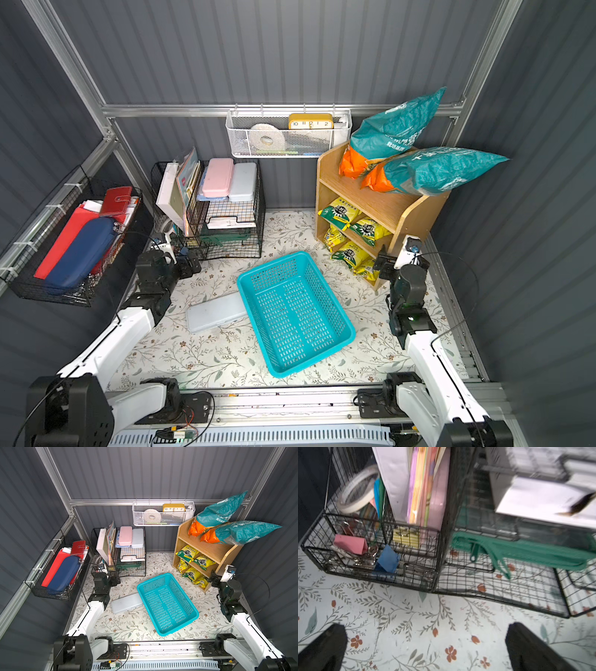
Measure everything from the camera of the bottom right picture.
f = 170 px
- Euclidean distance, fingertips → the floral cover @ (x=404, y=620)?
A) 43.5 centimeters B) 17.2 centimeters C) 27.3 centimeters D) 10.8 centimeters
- B
